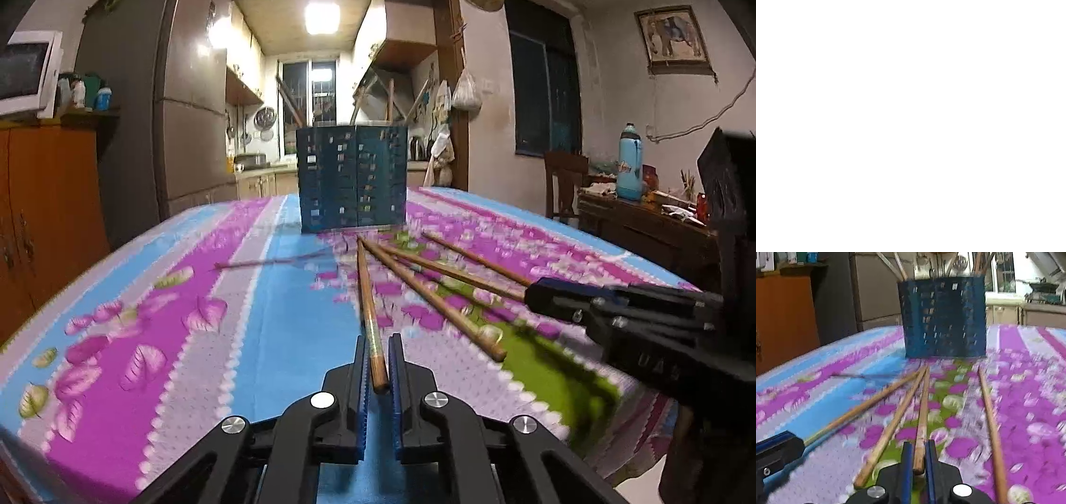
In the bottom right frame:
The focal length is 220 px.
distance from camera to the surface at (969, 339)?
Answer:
339 mm
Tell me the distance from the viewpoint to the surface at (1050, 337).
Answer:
500 mm
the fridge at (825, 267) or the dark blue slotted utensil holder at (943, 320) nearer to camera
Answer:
the dark blue slotted utensil holder
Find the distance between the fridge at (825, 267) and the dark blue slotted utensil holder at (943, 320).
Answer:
1029 mm
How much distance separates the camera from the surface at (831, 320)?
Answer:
1141 mm
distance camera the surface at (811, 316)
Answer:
1046 mm
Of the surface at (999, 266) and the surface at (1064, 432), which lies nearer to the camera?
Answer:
the surface at (1064, 432)
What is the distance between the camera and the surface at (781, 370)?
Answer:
459 mm
